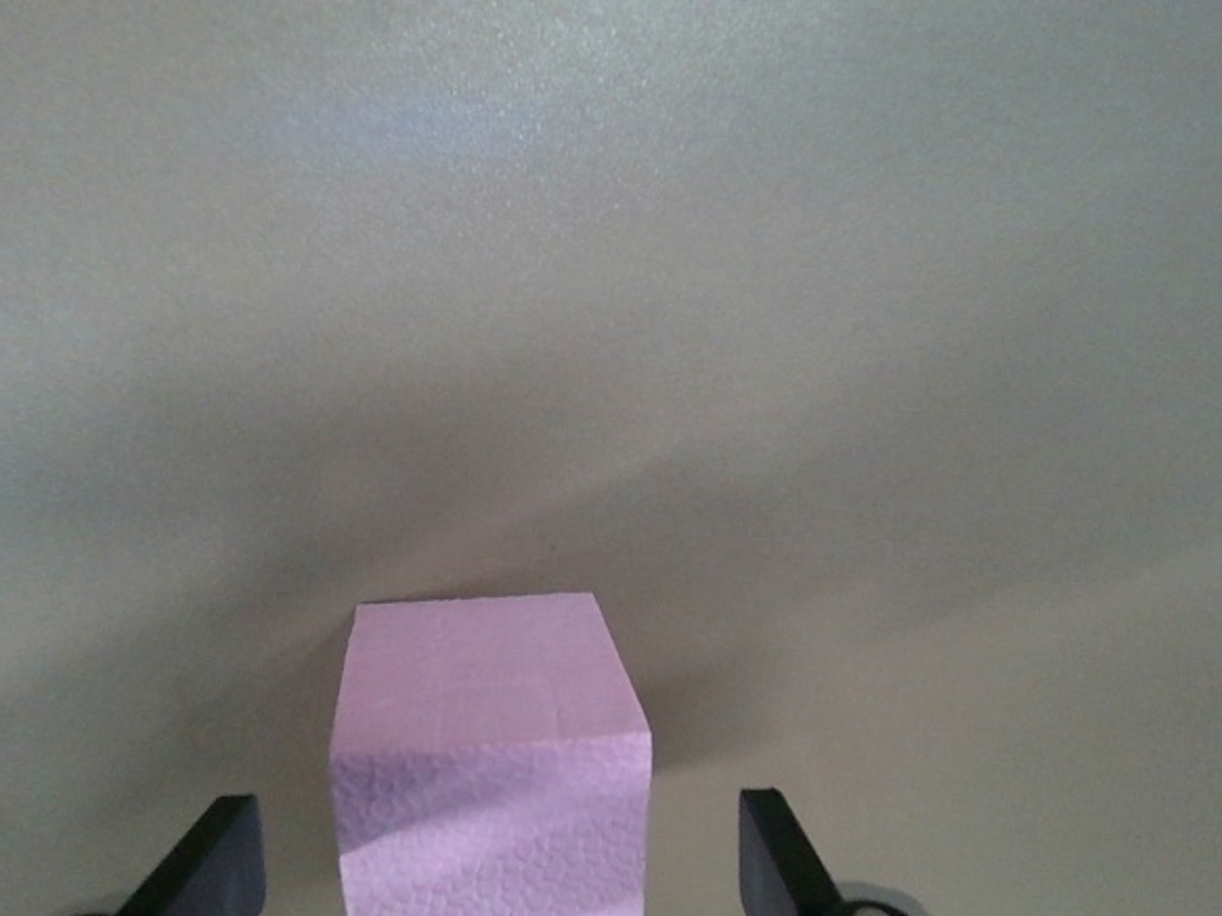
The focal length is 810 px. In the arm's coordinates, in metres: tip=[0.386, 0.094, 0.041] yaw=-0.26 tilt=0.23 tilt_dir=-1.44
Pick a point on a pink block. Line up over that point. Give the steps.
Pink block: at (489, 818)
Where the gripper would land: (502, 801)
Gap right in the picture ≈ -0.003 m
Gap up in the picture ≈ 0.008 m (measured parallel to the ground, though from here the point appears below the landing spot)
Picture right, in the arm's axes = (cos(yaw), sin(yaw)) = (cos(-0.26), sin(-0.26)) = (0.966, -0.257)
Picture up, in the arm's axes = (-sin(yaw), cos(yaw)) = (0.257, 0.966)
Move = gap right × picture right + gap up × picture up = -0.003 × (0.966, -0.257) + 0.008 × (0.257, 0.966) = (-0.001, 0.008) m
Target = tip + move = (0.386, 0.094) + (-0.001, 0.008) = (0.385, 0.102) m
Length of the move = √((-0.001)² + 0.008²) = 0.008 m
Lined up before the move (within 0.02 m)? 0.008 < 0.02, so yes
